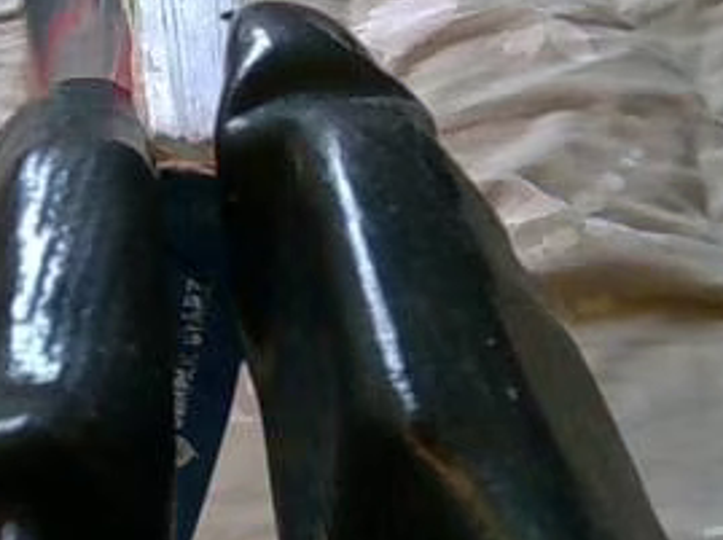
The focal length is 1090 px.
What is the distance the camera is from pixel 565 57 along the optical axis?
53.9 cm

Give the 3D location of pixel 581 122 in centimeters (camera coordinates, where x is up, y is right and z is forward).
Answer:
(6.7, 9.8, 51.3)

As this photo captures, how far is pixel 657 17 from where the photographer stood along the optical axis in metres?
0.555

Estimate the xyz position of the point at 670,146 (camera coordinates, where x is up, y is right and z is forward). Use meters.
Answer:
(0.055, 0.134, 0.504)

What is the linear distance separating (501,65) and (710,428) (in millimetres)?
207

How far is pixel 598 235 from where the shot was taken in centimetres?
46.7

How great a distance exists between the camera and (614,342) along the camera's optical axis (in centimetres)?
44.2

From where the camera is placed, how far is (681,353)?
1.433 feet

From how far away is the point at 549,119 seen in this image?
515 millimetres

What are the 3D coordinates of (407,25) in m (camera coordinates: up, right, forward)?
(0.126, 0.021, 0.566)

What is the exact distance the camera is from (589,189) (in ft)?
1.593

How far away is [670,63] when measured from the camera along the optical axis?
536mm

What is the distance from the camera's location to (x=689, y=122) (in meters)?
0.513
